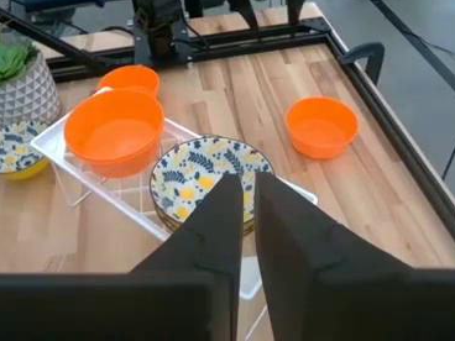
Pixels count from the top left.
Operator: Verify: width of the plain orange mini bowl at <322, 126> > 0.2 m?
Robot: nope
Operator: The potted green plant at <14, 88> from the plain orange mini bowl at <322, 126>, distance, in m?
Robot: approx. 0.538 m
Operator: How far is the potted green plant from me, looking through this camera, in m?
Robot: approx. 0.681 m
